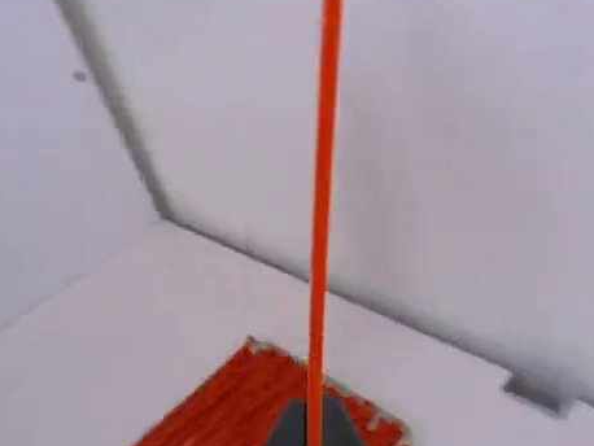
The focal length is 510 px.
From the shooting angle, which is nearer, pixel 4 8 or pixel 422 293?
pixel 422 293

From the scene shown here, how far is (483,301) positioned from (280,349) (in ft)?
0.840

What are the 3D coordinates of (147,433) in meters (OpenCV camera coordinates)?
(-0.175, 0.246, 0.588)

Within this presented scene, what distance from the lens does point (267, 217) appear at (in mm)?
780

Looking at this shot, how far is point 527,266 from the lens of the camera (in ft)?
1.600

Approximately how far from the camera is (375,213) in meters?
0.602

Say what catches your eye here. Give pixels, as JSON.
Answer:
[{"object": "cable tie", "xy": [322, 193]}]

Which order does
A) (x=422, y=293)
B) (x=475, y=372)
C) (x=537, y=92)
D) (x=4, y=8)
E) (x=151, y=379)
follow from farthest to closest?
(x=4, y=8)
(x=151, y=379)
(x=422, y=293)
(x=475, y=372)
(x=537, y=92)

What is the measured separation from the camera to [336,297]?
71.4cm

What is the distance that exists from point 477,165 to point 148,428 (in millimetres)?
474

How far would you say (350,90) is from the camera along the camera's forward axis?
527 mm

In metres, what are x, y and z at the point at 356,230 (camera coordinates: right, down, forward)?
(0.075, 0.009, 0.644)

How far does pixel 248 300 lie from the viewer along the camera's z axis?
751 millimetres

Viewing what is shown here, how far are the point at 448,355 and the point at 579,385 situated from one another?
139 millimetres

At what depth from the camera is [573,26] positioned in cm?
34.7

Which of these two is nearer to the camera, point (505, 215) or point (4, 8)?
point (505, 215)

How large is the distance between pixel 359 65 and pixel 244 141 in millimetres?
255

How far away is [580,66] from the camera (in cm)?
35.8
